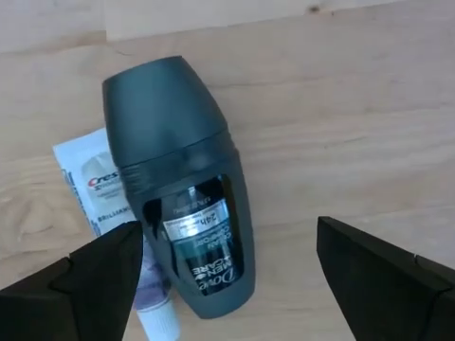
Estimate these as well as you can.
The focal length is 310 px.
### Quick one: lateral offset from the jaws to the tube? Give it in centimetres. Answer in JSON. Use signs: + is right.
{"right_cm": -5.2}

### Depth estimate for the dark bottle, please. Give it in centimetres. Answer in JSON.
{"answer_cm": 11.1}

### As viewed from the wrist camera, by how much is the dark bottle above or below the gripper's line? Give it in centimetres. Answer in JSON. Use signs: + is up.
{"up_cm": 1.5}

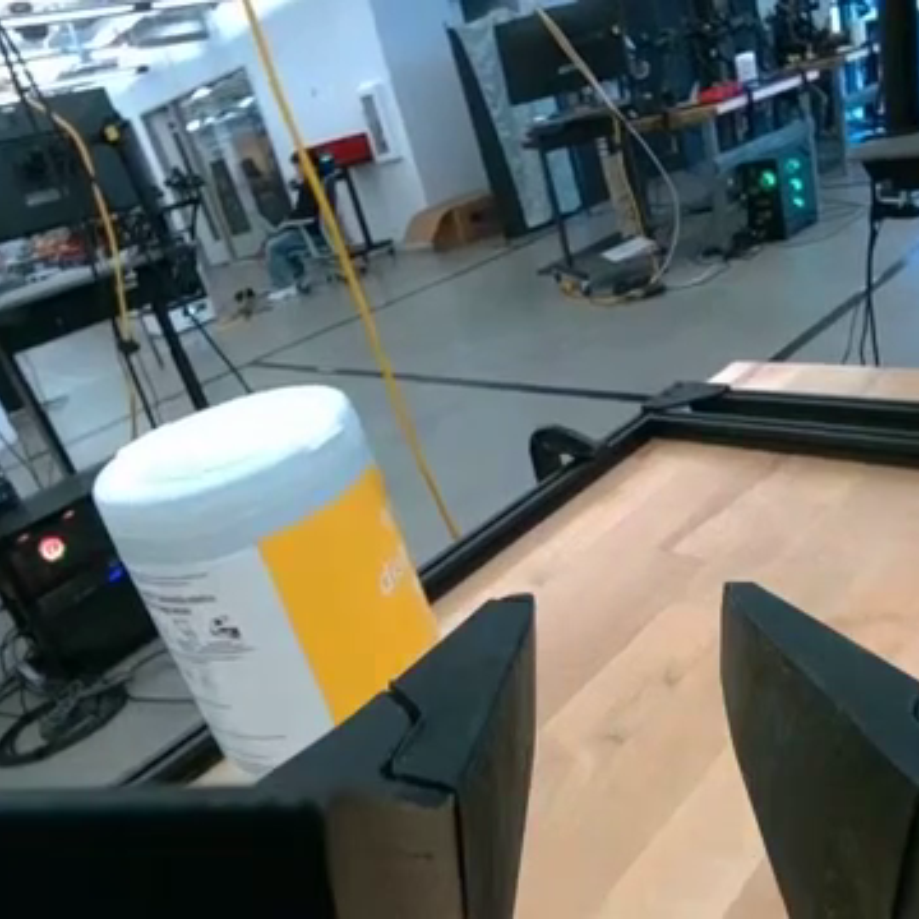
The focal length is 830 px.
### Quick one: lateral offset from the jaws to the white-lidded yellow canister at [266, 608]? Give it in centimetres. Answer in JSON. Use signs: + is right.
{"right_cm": -11.4}

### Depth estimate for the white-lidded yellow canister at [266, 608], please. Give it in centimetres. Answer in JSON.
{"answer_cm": 30.7}

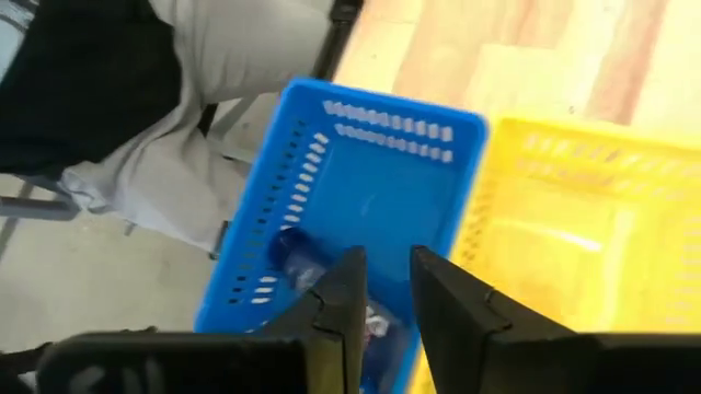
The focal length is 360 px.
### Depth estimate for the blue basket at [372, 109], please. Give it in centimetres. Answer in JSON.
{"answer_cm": 18.9}

